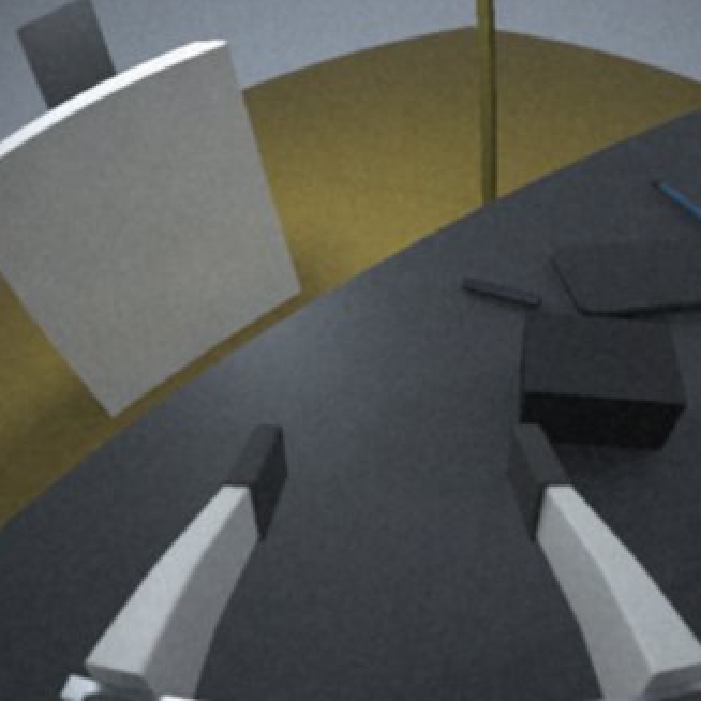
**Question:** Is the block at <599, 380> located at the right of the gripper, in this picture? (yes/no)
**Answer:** Yes

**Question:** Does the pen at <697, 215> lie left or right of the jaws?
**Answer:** Right

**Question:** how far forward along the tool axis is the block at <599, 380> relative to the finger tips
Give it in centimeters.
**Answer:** ~6.2 cm

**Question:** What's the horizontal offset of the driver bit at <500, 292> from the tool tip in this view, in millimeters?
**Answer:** 67 mm right

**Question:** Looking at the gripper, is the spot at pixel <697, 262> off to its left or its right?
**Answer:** Right

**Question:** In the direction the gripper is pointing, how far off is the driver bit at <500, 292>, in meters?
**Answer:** ~0.174 m

